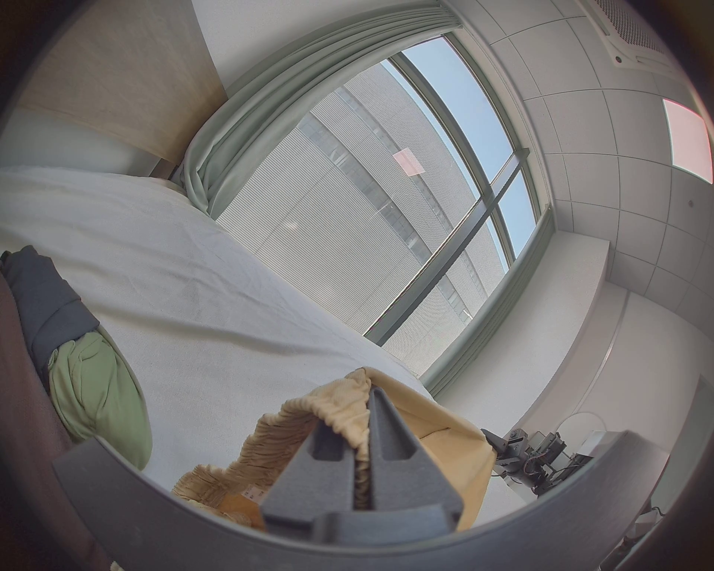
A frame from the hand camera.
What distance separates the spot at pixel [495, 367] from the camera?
It's roughly 1.60 m from the lens.
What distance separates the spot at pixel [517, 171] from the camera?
It's roughly 1.40 m from the lens.
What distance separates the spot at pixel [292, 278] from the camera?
It's roughly 1.15 m from the lens.
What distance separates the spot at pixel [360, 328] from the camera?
It's roughly 1.45 m from the lens.
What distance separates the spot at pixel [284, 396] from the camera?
It's roughly 0.31 m from the lens.
